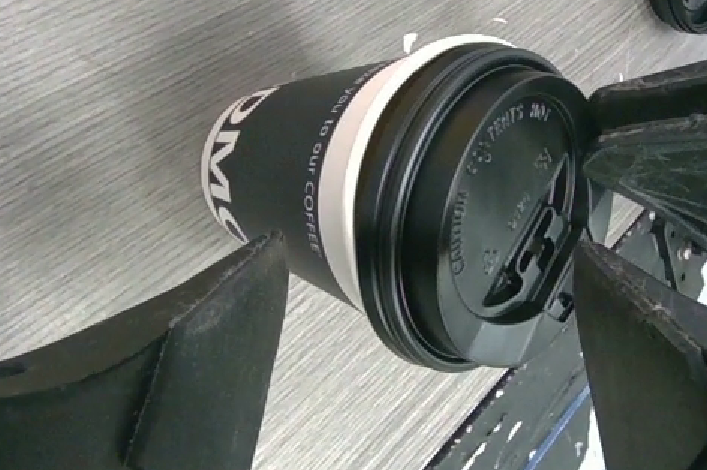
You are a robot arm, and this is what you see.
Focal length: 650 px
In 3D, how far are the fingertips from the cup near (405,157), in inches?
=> 0.9
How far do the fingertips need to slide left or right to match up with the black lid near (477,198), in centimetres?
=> right: 1.1
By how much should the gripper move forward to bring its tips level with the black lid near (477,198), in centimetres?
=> 1.0
